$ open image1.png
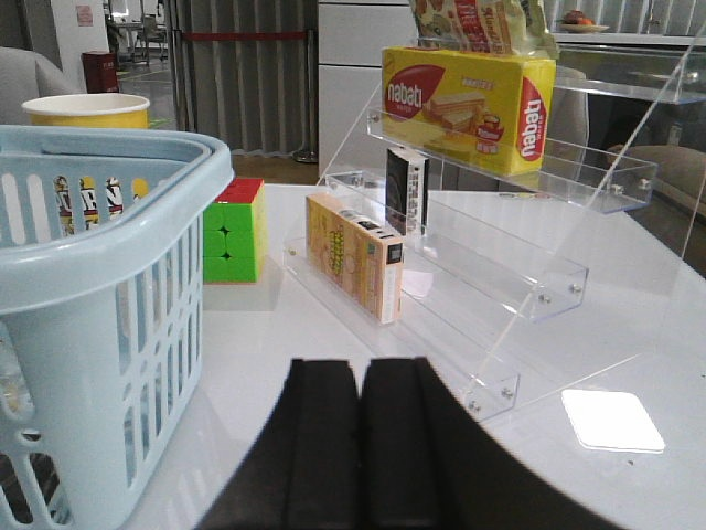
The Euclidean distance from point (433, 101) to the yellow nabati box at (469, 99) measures 5 centimeters.
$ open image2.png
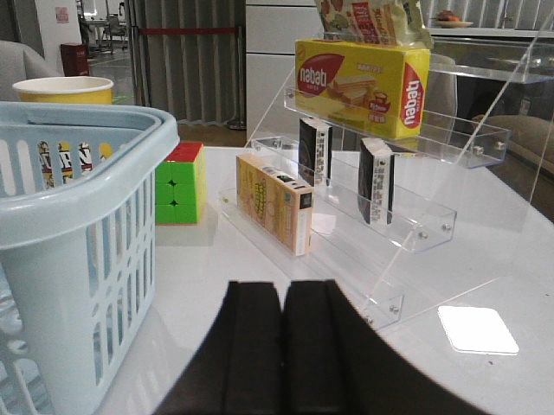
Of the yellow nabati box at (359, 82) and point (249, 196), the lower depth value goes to the yellow nabati box at (359, 82).
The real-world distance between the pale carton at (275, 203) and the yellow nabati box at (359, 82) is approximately 17 centimeters.
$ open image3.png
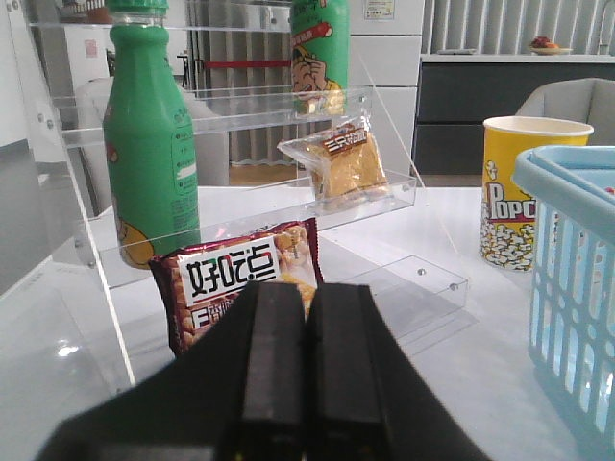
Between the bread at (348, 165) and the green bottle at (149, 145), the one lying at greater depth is the bread.
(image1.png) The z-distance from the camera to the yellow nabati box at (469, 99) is 47 centimeters.
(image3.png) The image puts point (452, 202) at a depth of 86 centimeters.
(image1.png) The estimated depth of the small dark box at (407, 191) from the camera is 50 centimeters.
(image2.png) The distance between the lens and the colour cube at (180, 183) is 56 centimeters.
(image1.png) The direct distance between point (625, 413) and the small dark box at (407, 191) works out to 25 centimeters.
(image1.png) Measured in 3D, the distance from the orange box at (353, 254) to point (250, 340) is 12 centimeters.
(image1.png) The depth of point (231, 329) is 50 centimeters.
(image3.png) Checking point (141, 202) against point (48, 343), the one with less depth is point (141, 202).
